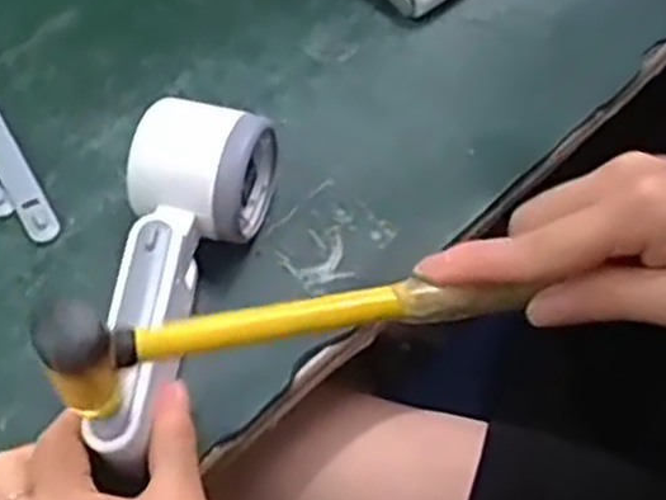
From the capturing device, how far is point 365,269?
44.6 cm

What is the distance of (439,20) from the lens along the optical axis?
20.58 inches

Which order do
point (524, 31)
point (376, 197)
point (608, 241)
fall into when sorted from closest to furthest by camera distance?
point (608, 241)
point (376, 197)
point (524, 31)

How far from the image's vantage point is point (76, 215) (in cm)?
46.5

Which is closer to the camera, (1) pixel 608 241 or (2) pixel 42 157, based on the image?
(1) pixel 608 241

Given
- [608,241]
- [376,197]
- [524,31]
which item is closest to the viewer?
[608,241]

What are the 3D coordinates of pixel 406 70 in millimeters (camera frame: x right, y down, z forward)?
(38, -93, 504)

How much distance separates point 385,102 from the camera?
19.31 inches

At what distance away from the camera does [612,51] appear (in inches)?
20.12

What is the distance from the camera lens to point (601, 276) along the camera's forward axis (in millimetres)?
342

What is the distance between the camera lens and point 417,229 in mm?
458

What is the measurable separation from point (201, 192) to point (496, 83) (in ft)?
0.555

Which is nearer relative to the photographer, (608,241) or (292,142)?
(608,241)

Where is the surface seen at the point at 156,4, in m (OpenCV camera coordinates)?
(-0.099, -0.138, 0.542)

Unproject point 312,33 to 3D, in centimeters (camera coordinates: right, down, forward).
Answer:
(-1.1, -11.7, 52.3)

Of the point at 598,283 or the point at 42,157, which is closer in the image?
the point at 598,283

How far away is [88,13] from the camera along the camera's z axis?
54.1 cm

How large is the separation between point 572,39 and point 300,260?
0.628 feet

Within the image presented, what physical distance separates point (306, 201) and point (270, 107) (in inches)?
2.36

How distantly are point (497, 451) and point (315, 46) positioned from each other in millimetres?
237

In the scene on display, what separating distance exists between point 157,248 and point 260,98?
0.131m

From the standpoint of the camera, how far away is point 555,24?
517mm

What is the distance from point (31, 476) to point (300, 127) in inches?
8.56
